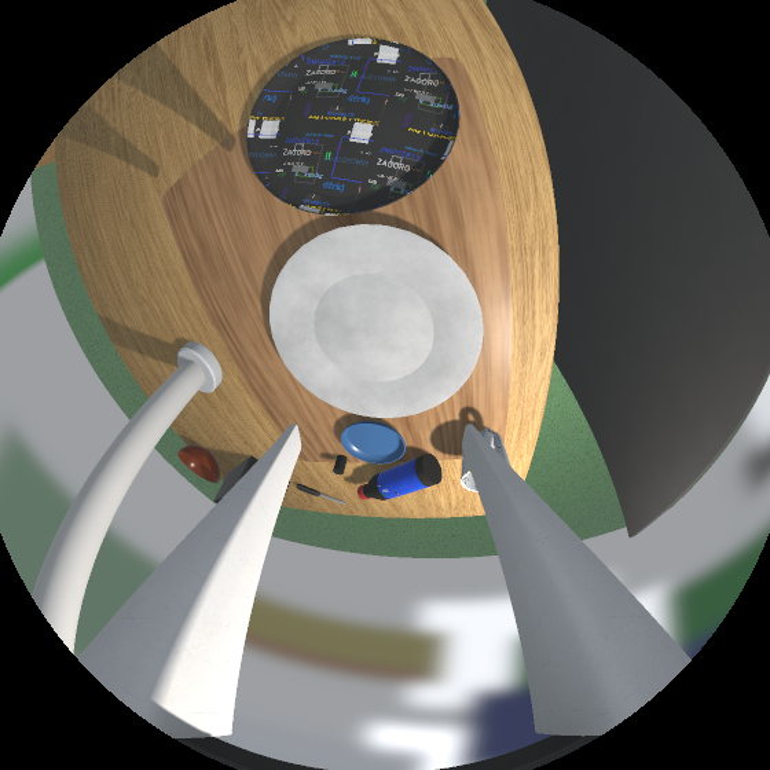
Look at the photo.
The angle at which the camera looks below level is 50 degrees.
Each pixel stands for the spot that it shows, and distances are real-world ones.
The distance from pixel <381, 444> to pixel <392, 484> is 69 millimetres.
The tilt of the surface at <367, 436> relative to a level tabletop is 0 degrees.
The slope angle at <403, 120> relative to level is 0 degrees.
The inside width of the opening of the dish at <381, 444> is 95 millimetres.
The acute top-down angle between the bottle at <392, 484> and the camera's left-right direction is 45 degrees.
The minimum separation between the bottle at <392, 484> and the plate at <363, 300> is 90 millimetres.
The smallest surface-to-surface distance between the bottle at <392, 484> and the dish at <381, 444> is 14 millimetres.
